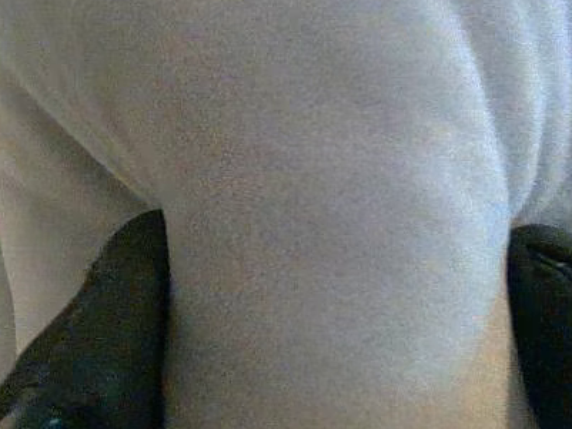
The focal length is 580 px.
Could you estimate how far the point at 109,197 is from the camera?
0.10 metres

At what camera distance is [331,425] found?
66 mm

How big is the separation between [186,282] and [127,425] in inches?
0.70

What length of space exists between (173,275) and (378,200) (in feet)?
0.09

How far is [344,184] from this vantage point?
0.07 metres

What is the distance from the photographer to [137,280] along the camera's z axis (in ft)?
0.24

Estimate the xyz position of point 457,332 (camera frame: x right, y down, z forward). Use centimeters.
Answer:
(2.1, 1.4, 7.0)

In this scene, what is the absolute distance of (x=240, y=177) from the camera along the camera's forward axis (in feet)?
0.23

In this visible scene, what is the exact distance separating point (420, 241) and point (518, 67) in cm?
2.9

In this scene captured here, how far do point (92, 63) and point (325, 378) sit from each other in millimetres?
50

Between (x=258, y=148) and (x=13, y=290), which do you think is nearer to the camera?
(x=258, y=148)

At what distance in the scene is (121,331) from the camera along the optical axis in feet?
0.22

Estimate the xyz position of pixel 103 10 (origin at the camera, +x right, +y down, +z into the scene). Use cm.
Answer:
(-2.3, -2.6, 7.3)

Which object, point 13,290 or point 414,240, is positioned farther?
point 13,290

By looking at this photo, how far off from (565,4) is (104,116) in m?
0.07

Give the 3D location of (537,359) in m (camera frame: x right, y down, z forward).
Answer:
(0.033, 0.019, 0.076)

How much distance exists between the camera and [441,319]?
0.227 feet

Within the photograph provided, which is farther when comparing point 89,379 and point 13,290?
point 13,290

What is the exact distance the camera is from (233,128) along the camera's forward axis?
0.07 metres

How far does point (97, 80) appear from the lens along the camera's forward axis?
0.253 feet
